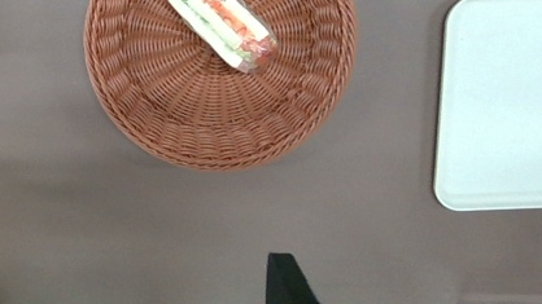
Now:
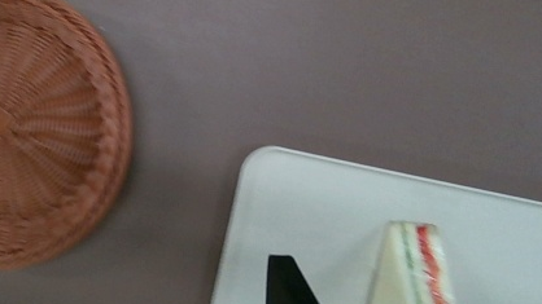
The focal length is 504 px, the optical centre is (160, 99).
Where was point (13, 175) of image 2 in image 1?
[238, 83]
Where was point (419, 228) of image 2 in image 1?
out of view
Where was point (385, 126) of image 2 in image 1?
out of view
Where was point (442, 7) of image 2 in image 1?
out of view
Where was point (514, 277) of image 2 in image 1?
out of view
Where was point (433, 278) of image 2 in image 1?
out of view
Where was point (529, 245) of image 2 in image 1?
out of view
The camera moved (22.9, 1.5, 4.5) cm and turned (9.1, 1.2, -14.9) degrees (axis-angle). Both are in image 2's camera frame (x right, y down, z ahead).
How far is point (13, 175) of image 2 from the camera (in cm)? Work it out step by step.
Same point in image 1: (238, 83)
Lens distortion: small
Corrected for the turn = (238, 83) rotated by (-9.1, -1.2, 14.9) degrees = (219, 182)
Shift in x = 219 - 13 = 206 px
Pixels from centre = 219 - 160 = 59 px
Depth = (focal length · move right - pixels from centre · move ahead) / shift = (504 · 22.9 - 59 · 4.5) / 206 = (11541.6 - 265.5) / 206 = 11276.1 / 206 = 54.7 cm
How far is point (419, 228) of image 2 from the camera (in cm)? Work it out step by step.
Same point in image 1: out of view, so can't triangulate
Depth by eye ≈ 52.8 cm
